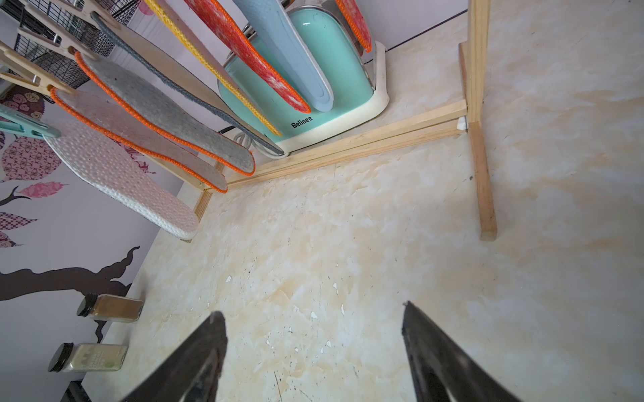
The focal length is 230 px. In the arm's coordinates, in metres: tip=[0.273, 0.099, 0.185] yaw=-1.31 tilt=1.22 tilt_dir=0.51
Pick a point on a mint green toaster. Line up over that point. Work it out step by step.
Mint green toaster: pixel (361, 101)
Spot straight below the gripper: (419, 360)
Gap right in the image ≈ 0.012 m, ignoring height (the point only appears left of the landing spot because of the viewpoint)
Gap up in the image ≈ 0.312 m
Image right, in the arm's axes = (cos(yaw), sin(yaw)) = (cos(-1.31), sin(-1.31)) = (0.258, -0.966)
Image up, in the arm's axes = (-sin(yaw), cos(yaw)) = (0.966, 0.258)
Move = gap right × image right + gap up × image up = 0.012 × (0.258, -0.966) + 0.312 × (0.966, 0.258) = (0.304, 0.069) m
Target = tip + move = (0.273, 0.099) + (0.304, 0.069) = (0.577, 0.168) m
Length of the move = √(0.304² + 0.069²) = 0.312 m
Lined up already (within 0.02 m)? 0.312 ≥ 0.02, so no
